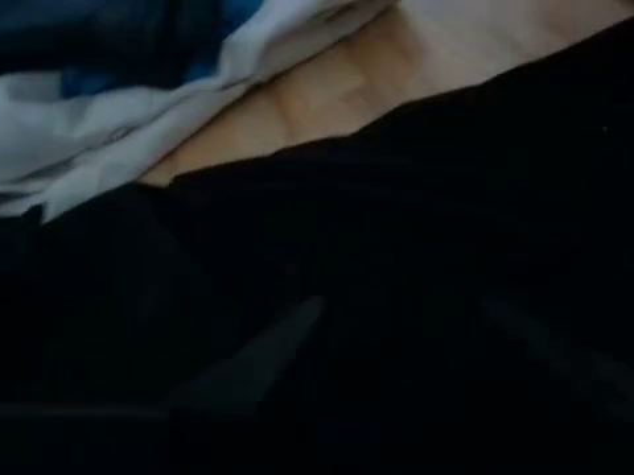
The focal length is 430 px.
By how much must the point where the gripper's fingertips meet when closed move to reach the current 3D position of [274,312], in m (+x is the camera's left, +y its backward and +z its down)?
(0.039, -0.074, 0.012)

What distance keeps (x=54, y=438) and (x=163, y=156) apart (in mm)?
271

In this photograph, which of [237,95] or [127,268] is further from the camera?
[237,95]

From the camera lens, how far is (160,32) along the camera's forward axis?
0.253 metres

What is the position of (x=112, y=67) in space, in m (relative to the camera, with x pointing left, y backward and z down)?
(0.121, -0.269, -0.101)

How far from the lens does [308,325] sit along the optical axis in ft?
0.284

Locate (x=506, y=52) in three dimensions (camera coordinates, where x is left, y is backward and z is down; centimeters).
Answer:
(-12.0, -25.9, -11.7)

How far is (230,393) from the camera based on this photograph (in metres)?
0.061

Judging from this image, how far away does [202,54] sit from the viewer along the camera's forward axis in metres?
0.273

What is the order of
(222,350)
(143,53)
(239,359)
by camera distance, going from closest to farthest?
(239,359) < (222,350) < (143,53)

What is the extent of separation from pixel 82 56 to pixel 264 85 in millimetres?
110

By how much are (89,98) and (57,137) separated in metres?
0.031

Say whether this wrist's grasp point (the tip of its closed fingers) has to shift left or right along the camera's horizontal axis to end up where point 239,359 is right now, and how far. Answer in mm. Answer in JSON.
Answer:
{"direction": "left", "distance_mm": 35}

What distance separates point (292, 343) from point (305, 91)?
9.63 inches

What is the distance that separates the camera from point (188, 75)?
27.5 cm

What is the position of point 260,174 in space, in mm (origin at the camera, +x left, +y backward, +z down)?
(28, -223, -32)

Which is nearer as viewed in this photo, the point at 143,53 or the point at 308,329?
the point at 308,329

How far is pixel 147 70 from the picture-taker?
0.269m

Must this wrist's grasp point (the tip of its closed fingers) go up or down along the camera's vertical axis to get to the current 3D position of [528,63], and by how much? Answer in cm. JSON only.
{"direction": "up", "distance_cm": 11.8}

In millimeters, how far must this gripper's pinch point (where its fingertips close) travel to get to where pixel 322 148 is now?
140

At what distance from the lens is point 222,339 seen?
0.181 meters

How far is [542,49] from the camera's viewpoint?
9.88 inches

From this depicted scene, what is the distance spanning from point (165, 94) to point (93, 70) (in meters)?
0.043

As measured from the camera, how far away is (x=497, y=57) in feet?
0.848

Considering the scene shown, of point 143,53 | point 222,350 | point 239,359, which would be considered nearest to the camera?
point 239,359

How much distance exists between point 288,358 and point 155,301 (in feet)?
0.462
